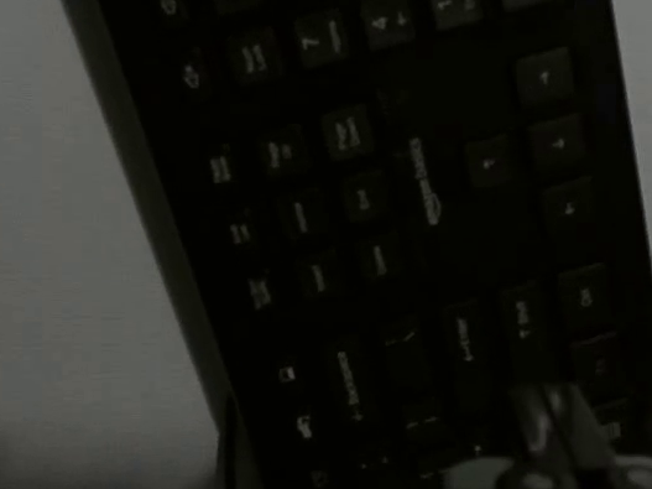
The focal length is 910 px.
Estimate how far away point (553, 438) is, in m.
0.144
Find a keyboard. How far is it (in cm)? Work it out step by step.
Location: (366, 46)
Edges: (167, 213), (632, 143)
Apparent span = sqrt((632 - 167)^2 + (213 - 143)^2) = 470 px
Actual span ≈ 13.9 cm
Distance = focal length * actual span / apparent span = 910 * 13.9 / 470 = 26.9 cm
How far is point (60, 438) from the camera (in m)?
0.321
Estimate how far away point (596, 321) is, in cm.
28.8
